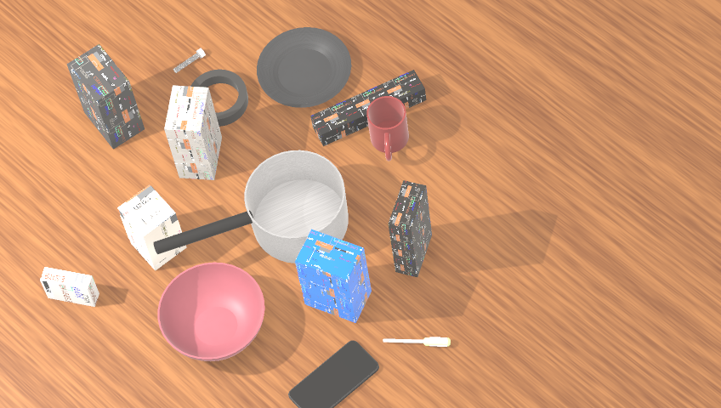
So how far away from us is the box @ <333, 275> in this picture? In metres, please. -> 3.65 metres
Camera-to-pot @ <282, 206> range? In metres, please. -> 3.89 metres
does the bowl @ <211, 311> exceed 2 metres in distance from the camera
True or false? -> true
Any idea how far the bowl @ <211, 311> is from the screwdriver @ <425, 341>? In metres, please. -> 0.37 metres
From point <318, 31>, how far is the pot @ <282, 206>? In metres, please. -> 0.35 metres
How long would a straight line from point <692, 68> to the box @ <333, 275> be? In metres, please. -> 0.78 metres
